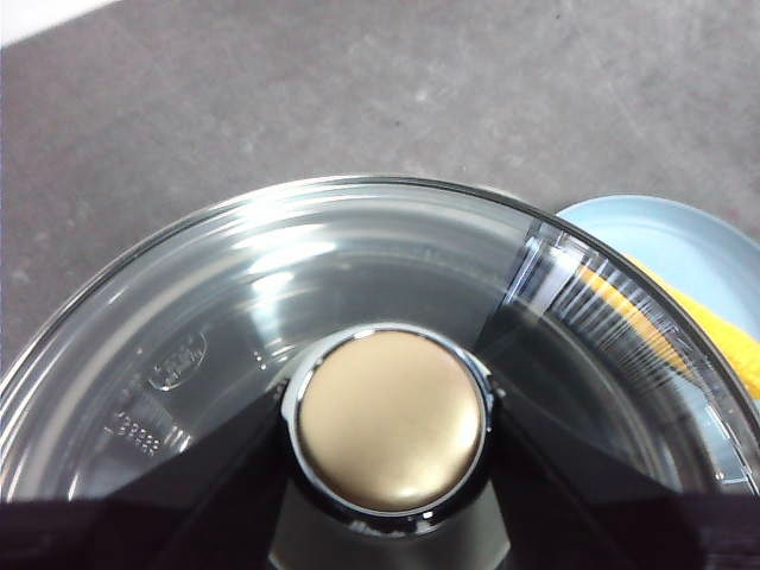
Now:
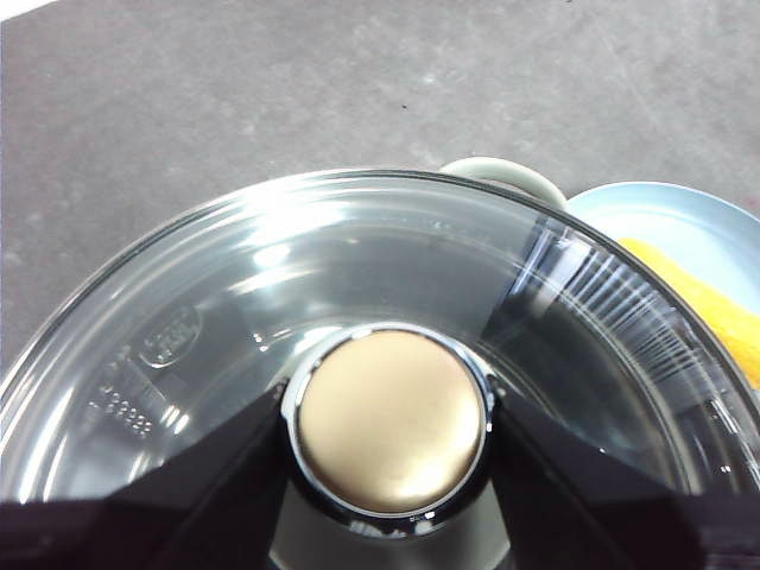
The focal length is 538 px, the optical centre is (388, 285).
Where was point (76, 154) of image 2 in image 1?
[81, 175]
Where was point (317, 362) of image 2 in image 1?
moved
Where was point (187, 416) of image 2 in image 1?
[191, 433]
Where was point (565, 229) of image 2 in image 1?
moved
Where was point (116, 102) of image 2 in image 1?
[119, 123]
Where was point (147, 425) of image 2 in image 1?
[155, 443]
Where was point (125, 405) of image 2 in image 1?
[135, 427]
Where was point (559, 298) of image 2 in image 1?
[538, 318]
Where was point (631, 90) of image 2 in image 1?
[617, 105]
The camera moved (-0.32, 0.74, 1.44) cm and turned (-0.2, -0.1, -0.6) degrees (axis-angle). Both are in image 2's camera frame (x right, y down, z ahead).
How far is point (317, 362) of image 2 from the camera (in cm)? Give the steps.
Same point in image 1: it moved, so can't triangulate
Estimated depth ≈ 11.4 cm
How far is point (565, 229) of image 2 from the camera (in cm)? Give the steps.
Same point in image 1: it moved, so can't triangulate
Estimated depth ≈ 18.1 cm
